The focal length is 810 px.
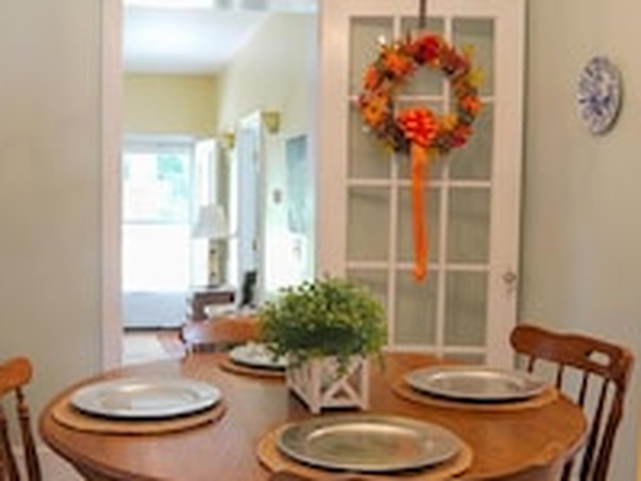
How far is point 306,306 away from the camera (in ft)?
5.73

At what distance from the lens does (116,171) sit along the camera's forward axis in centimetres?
332

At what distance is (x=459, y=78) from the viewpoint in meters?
3.21

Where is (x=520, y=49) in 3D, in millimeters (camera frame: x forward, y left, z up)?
(3302, -788, 758)

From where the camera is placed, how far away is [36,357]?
10.8ft

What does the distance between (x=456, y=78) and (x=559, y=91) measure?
0.39 metres

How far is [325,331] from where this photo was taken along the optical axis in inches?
68.8

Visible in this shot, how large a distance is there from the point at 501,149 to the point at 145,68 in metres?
5.67

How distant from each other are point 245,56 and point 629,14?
15.4 feet

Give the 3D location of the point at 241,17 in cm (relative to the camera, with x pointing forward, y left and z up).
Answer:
(593, 59, 162)

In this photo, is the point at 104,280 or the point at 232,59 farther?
the point at 232,59

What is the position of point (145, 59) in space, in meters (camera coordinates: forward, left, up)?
(7.58, 1.66, 1.69)

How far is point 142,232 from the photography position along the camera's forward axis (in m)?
8.44

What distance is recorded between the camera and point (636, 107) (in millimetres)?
2776

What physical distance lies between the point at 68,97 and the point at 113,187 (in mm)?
404

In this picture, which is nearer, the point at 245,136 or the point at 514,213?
the point at 514,213

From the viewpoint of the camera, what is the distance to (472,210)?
340 cm

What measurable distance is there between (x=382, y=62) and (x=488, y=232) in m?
0.82

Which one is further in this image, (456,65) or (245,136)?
(245,136)

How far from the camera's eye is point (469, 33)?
3376mm

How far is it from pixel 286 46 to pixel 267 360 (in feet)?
12.8
